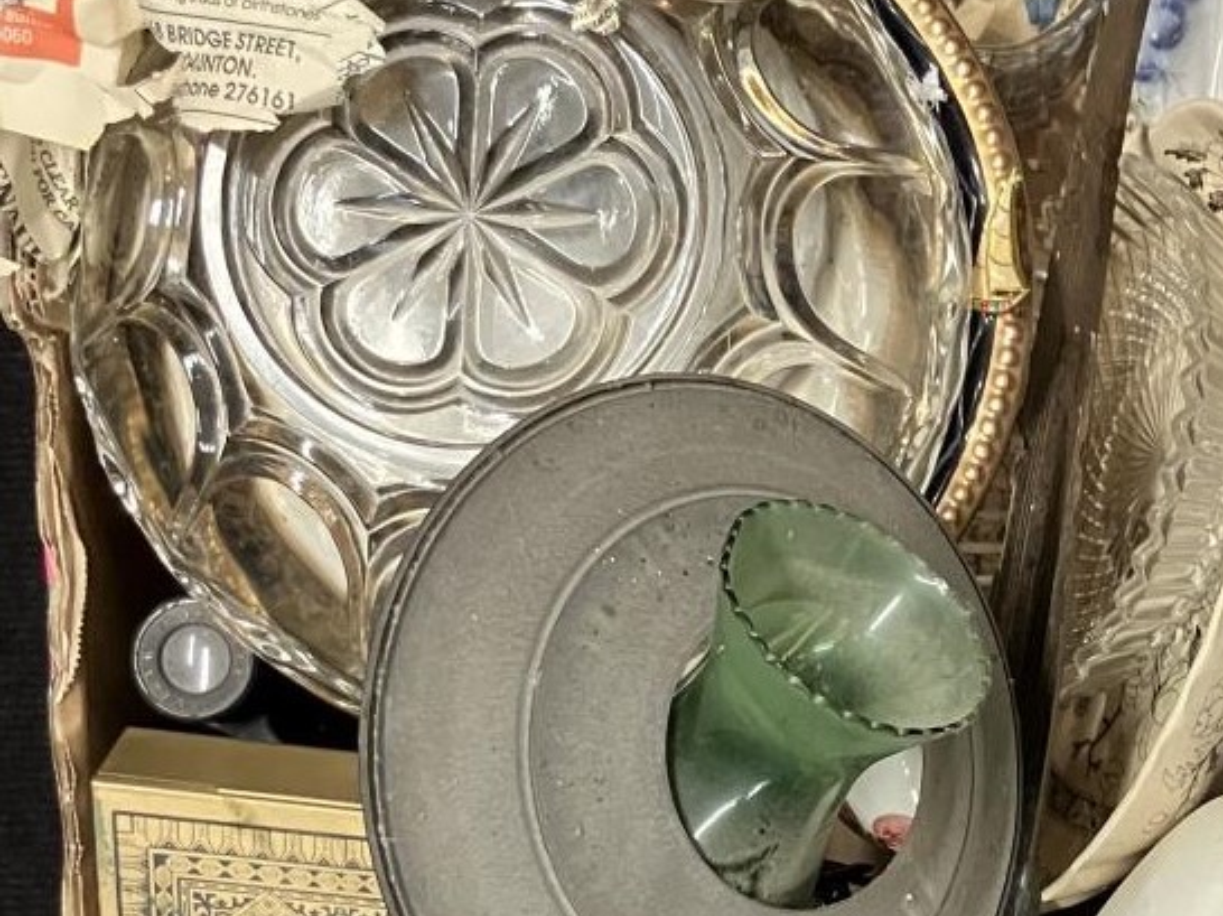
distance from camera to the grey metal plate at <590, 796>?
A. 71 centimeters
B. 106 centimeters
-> A
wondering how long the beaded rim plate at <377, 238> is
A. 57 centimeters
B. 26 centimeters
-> B
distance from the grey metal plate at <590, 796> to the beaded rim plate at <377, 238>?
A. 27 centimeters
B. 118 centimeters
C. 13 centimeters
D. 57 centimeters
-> A
